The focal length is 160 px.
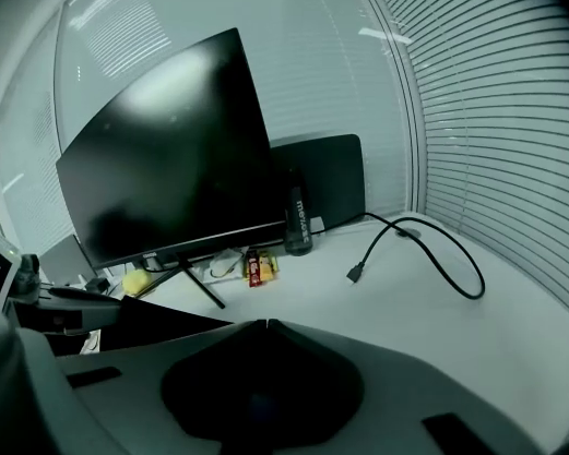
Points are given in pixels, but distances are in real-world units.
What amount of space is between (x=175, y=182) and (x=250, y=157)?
0.137 m

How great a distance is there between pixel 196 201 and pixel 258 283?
18.9 centimetres

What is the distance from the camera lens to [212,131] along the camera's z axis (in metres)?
0.222

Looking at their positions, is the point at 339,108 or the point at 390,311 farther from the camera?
the point at 339,108

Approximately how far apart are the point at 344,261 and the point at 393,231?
184 mm

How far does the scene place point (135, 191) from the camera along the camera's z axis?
0.802 ft

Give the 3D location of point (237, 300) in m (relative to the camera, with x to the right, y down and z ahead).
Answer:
(-0.087, 0.136, 0.280)

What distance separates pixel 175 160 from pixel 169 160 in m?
0.011

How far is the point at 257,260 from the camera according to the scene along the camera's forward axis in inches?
14.87

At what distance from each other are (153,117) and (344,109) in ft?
1.442

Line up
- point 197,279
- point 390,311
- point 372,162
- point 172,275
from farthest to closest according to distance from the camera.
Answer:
point 372,162 > point 172,275 > point 197,279 > point 390,311

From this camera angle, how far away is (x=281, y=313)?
240 mm

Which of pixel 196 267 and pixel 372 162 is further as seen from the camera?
pixel 372 162

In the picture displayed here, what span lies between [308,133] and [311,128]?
0.056ft

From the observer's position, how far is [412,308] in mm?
198

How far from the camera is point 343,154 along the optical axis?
388mm

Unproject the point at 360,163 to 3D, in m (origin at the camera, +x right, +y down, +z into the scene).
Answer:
(0.197, -0.168, 0.400)

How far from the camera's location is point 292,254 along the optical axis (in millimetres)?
391

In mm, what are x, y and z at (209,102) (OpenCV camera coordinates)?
(-110, -195, 207)

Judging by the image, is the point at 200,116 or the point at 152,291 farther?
the point at 152,291

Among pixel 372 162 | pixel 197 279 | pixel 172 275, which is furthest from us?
pixel 372 162

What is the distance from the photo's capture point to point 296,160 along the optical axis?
38.6 cm

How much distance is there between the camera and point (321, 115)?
39.4 centimetres
